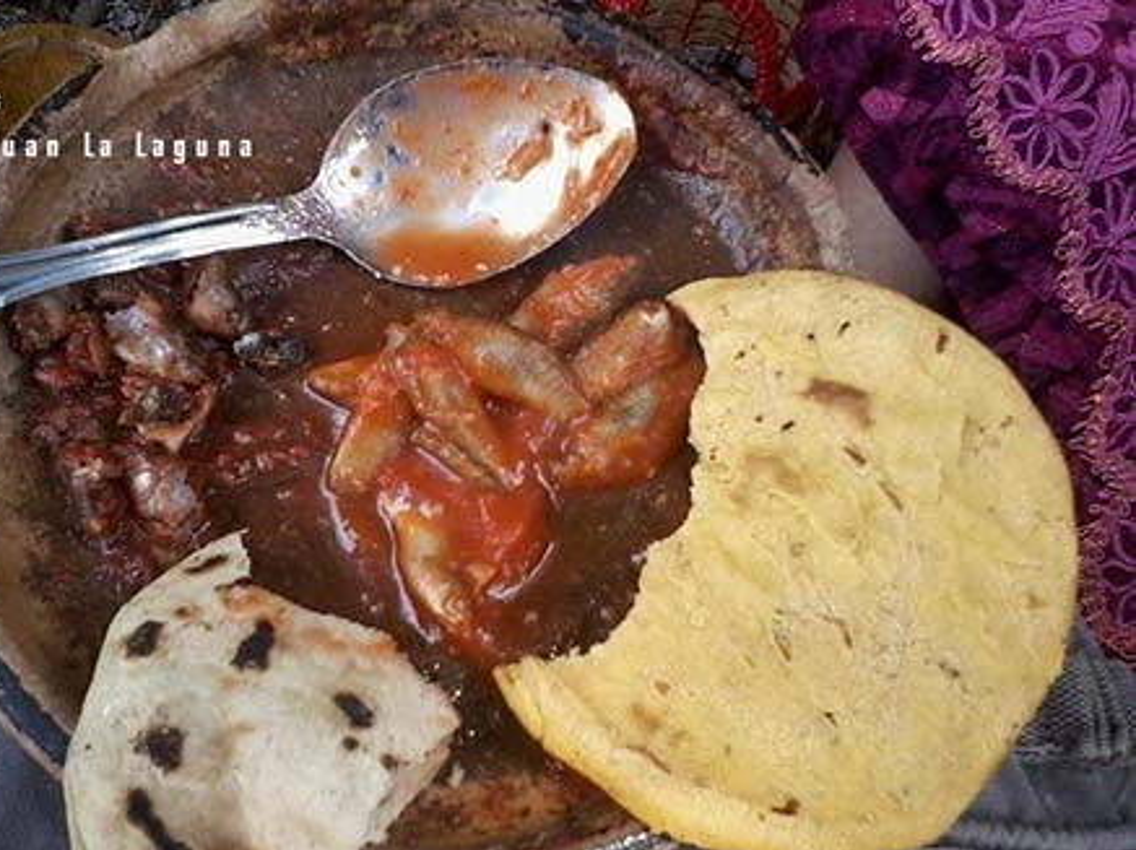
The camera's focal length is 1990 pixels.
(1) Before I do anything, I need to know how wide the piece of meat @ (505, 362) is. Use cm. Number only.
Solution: 1.4
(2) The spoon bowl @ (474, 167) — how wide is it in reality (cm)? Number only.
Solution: 4.7
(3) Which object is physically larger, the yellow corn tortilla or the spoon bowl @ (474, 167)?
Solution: yellow corn tortilla
